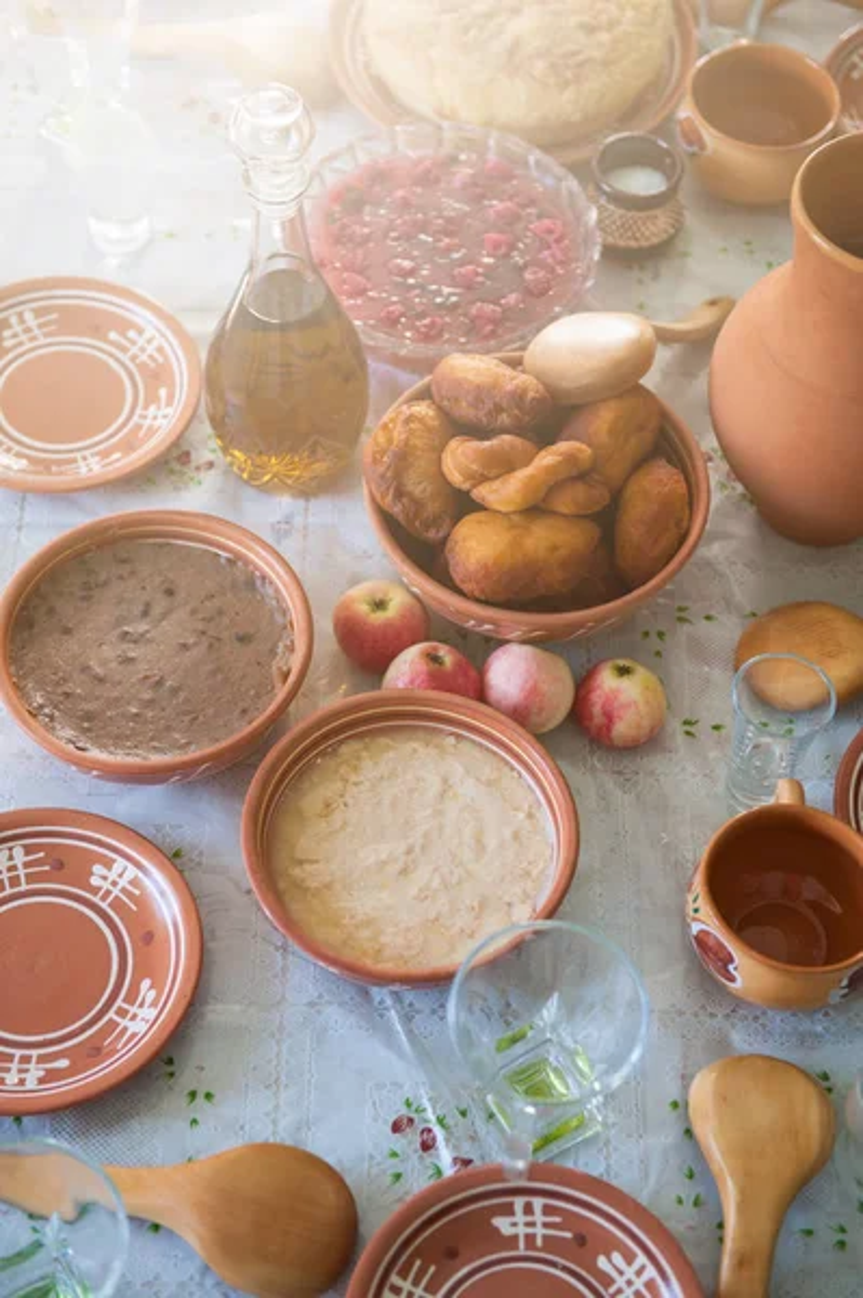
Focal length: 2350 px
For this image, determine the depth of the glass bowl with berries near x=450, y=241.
1.57m.
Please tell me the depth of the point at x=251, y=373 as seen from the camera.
1.42m.
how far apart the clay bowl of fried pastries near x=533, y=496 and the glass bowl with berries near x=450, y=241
0.30m.
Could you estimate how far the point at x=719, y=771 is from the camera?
1.37m.
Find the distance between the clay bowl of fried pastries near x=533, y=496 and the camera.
1.34m.
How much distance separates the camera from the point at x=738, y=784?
1.36m.
